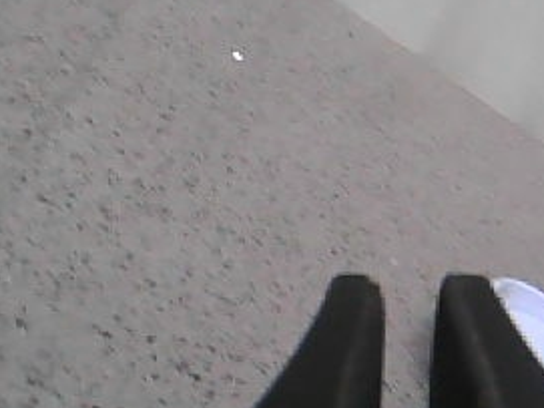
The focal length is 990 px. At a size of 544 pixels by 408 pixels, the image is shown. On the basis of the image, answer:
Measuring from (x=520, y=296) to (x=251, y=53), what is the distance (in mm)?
190

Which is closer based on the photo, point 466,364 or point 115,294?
point 466,364

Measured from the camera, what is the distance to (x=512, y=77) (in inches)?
25.27

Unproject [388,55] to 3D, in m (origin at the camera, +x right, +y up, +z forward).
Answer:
(0.072, 0.092, 0.610)

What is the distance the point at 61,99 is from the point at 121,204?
0.05m

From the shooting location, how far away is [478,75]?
646 mm

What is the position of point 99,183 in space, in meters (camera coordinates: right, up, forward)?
(-0.052, 0.007, 0.316)

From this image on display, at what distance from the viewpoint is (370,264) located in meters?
0.38

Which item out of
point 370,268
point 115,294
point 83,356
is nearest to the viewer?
point 83,356

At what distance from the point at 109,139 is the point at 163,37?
107 millimetres

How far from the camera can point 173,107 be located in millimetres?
386

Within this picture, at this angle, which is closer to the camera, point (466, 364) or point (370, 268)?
point (466, 364)

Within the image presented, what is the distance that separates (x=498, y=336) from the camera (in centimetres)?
9.7

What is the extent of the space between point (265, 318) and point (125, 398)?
6.7 cm

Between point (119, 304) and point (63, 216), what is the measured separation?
34mm

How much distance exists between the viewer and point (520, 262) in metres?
0.46

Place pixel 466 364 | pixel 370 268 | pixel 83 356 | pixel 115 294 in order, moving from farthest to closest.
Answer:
pixel 370 268, pixel 115 294, pixel 83 356, pixel 466 364

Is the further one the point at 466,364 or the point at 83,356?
the point at 83,356

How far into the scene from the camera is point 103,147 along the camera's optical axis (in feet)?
1.10

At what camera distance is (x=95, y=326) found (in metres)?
0.27

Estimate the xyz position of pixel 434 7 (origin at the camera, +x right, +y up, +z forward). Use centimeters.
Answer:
(10.5, 12.8, 63.2)

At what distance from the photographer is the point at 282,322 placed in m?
0.31

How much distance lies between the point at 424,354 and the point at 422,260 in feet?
0.21
